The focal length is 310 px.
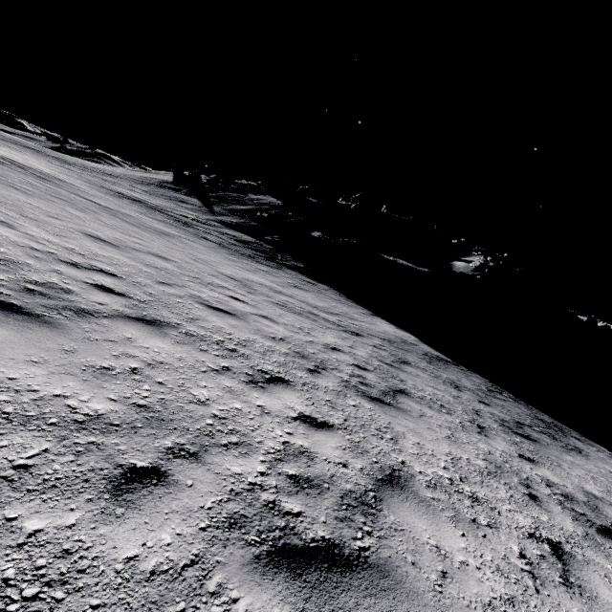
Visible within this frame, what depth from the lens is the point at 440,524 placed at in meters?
3.19

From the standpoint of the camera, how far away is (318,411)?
449 cm

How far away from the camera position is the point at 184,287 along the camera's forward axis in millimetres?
7750

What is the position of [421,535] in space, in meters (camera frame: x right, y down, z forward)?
(1.09, 2.17, 2.89)

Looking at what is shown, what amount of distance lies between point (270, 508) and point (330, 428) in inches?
72.2

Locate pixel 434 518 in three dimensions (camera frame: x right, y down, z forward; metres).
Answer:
(1.36, 2.25, 3.24)

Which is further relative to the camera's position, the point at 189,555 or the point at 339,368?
the point at 339,368

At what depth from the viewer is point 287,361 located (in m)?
5.94

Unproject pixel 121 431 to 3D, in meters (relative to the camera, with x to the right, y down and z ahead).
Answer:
(-1.48, 1.01, 2.46)

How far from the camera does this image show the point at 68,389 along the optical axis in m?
2.63

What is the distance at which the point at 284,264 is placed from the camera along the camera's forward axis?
2278cm

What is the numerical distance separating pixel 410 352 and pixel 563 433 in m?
6.30

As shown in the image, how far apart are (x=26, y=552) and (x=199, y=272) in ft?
31.4

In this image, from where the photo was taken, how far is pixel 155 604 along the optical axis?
4.99ft

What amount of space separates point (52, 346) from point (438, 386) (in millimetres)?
10215

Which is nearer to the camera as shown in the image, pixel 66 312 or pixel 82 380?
pixel 82 380

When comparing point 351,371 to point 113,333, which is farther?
point 351,371

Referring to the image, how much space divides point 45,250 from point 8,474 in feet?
17.2

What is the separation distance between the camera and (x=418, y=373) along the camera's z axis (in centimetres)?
1080

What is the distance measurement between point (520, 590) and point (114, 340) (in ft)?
16.1

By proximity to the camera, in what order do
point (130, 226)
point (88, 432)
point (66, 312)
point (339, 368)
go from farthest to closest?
point (130, 226)
point (339, 368)
point (66, 312)
point (88, 432)

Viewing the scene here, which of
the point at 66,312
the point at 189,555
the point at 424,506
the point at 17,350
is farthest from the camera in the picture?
the point at 66,312

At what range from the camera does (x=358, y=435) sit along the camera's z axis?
4.31m
